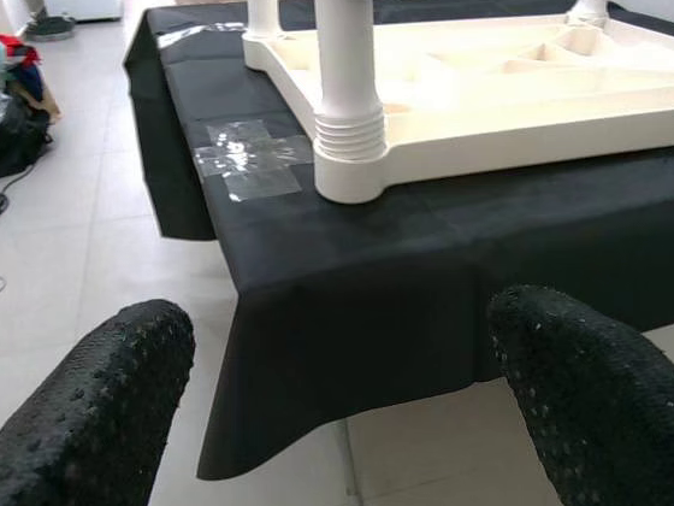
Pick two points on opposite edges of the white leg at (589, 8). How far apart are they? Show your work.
Real size ~ 4.4 cm
Edges: (572, 7), (607, 10)
Apparent size = sqrt((607 - 572)**2 + (10 - 7)**2) = 35 px
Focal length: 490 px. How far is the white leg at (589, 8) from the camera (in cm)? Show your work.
Depth = focal length * real size / apparent size = 490 * 4.4 / 35 = 61.6 cm
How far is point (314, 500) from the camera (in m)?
0.855
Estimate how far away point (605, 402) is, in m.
0.068
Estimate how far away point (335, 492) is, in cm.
86.3
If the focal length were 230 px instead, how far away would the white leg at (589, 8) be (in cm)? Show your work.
Depth = focal length * real size / apparent size = 230 * 4.4 / 35 = 28.9 cm
